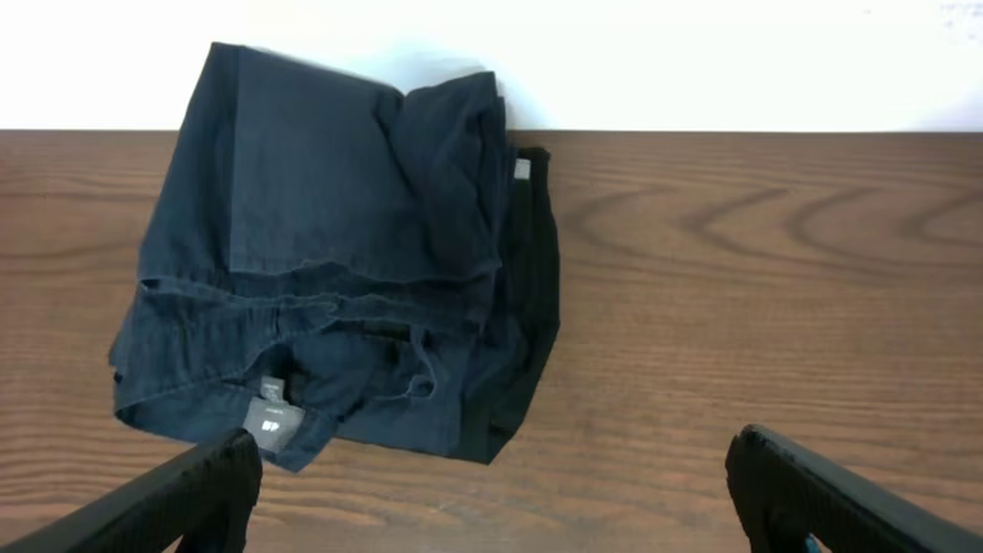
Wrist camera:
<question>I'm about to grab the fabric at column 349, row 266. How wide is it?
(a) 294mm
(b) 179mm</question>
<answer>(a) 294mm</answer>
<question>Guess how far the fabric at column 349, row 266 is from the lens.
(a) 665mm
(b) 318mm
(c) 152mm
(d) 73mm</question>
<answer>(b) 318mm</answer>
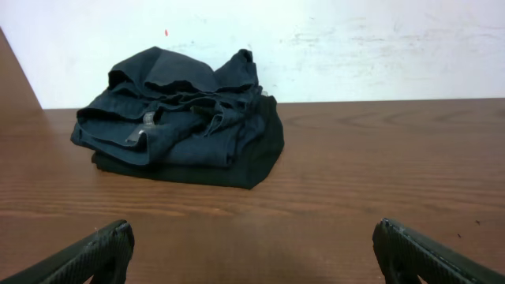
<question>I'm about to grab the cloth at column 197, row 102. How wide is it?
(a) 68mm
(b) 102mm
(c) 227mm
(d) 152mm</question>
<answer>(c) 227mm</answer>
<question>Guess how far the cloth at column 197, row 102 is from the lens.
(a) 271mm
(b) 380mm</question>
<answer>(b) 380mm</answer>
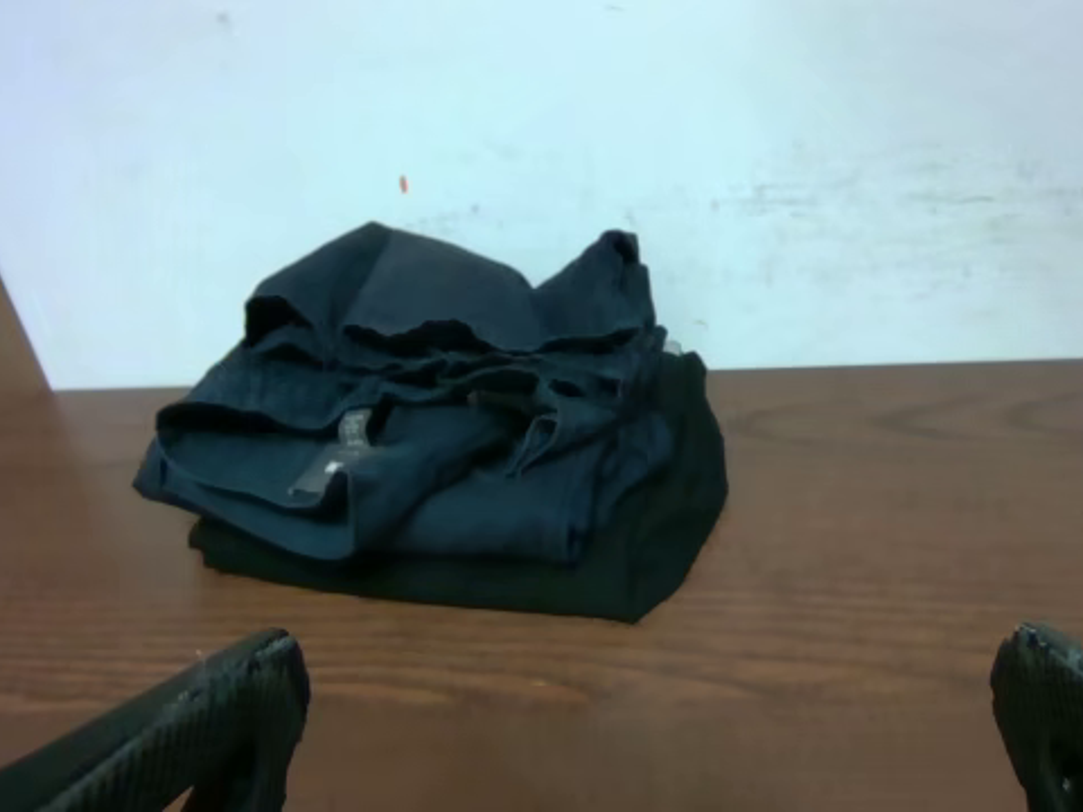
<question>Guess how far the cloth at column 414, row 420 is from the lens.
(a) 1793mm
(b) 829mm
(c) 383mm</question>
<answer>(c) 383mm</answer>
